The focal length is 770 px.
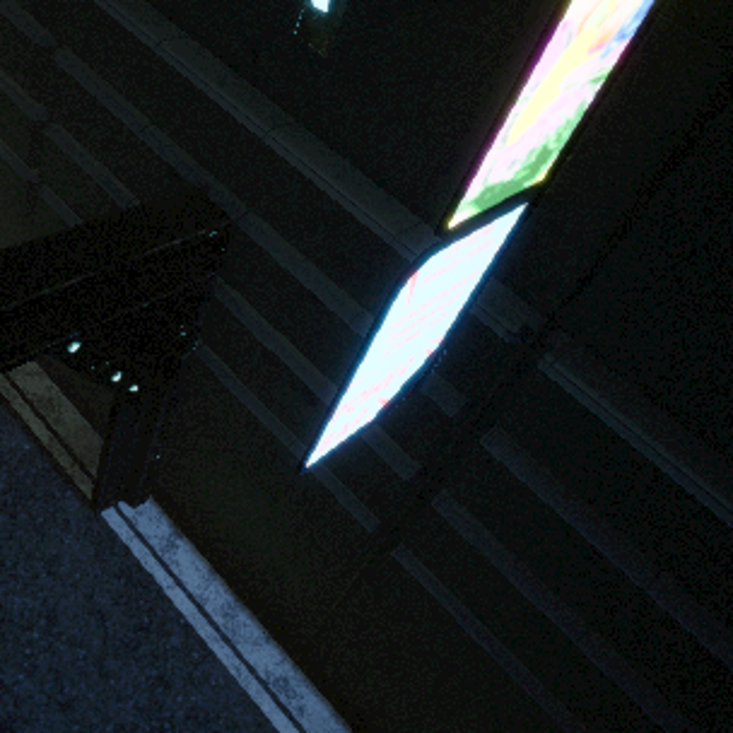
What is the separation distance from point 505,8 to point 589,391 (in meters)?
2.68

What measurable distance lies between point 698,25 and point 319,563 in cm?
655

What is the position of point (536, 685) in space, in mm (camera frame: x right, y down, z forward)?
(1465, 2797, 7269)

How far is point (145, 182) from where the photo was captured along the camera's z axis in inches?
303

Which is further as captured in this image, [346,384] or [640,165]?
[640,165]

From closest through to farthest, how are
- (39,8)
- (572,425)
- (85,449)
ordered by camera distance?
(572,425) < (39,8) < (85,449)

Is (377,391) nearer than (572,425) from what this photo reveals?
Yes

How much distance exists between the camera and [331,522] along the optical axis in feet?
26.4

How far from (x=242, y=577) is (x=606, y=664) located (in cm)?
499

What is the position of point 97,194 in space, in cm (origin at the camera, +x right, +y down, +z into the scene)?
(-304, -195, 831)

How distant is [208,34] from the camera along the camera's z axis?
6615 mm

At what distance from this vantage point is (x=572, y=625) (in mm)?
6685

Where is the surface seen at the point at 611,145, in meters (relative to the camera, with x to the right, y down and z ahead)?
(1.53, -1.41, 4.96)

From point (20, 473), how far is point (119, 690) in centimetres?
308

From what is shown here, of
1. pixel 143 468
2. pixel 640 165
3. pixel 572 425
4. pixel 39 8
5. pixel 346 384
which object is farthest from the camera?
pixel 143 468

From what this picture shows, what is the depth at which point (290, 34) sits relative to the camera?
6.08 metres

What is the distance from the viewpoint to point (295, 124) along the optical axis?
665 centimetres

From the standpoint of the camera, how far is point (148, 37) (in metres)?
6.85

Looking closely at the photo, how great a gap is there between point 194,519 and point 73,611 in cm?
188

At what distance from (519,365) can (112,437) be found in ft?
16.2

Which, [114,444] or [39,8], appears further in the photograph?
[114,444]

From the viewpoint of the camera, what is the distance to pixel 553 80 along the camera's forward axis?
3.66 m

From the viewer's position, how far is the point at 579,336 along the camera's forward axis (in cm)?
568
